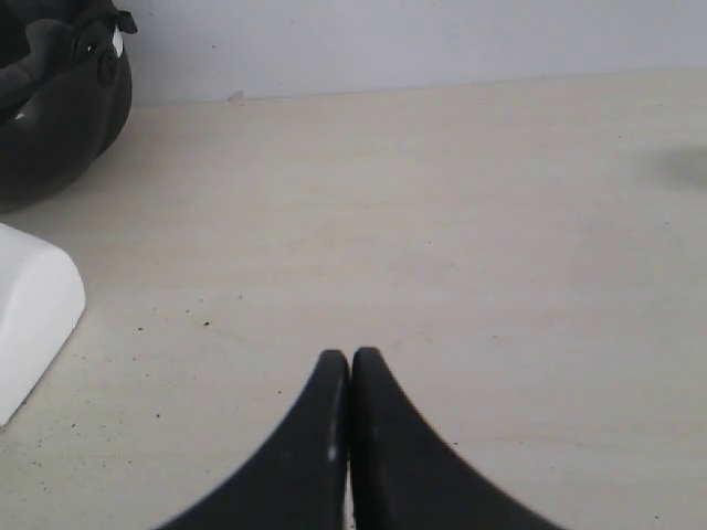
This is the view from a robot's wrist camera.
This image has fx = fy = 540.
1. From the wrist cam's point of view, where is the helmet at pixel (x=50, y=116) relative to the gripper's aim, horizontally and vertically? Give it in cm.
left 23.1 centimetres, then up 1.4 centimetres
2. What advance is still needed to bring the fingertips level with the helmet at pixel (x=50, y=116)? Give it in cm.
33.7 centimetres
